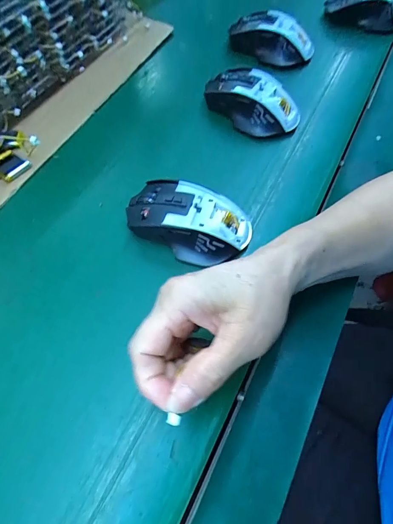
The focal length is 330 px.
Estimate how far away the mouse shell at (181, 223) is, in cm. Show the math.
Edges: (133, 196), (243, 251)
True span: about 11.4 cm
Span in the image = sqrt((243 - 133)^2 + (251 - 196)^2) = 123 px
Distance from the camera = focal length * true span / span in the image = 330 * 11.4 / 123 = 30.6 cm
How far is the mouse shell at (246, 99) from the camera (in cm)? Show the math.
Edges: (217, 74), (293, 132)
True span: about 10.8 cm
Span in the image = sqrt((293 - 217)^2 + (132 - 74)^2) = 96 px
Distance from the camera = focal length * true span / span in the image = 330 * 10.8 / 96 = 37.1 cm
